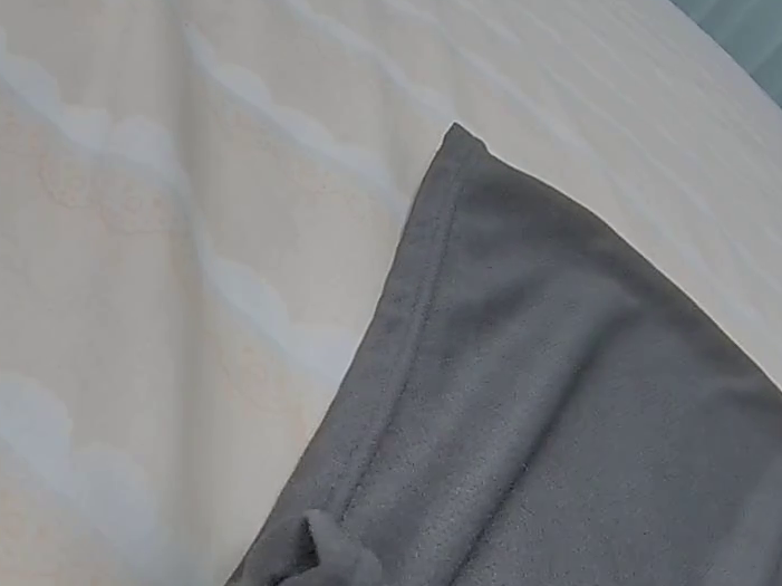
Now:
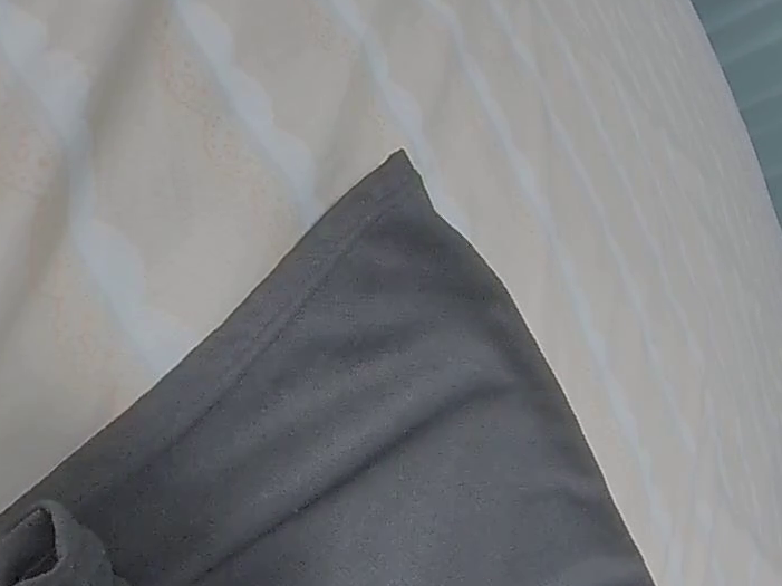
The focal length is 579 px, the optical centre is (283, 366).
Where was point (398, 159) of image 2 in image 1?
[456, 131]
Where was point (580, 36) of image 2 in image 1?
[538, 4]
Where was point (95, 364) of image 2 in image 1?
[271, 389]
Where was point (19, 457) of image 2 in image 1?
[231, 500]
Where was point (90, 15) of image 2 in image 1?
[139, 91]
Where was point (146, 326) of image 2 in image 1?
[304, 341]
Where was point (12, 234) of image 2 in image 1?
[149, 287]
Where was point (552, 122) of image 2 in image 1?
[555, 78]
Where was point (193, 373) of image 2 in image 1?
[366, 371]
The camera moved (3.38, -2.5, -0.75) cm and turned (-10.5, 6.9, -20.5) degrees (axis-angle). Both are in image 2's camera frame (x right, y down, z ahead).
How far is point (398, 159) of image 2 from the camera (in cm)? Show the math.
Same point in image 1: (456, 131)
Lens distortion: too large to triangulate
Depth by eye ≈ 22.2 cm
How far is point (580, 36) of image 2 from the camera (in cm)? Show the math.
Same point in image 1: (538, 4)
Lens distortion: too large to triangulate
Depth by eye ≈ 39.7 cm
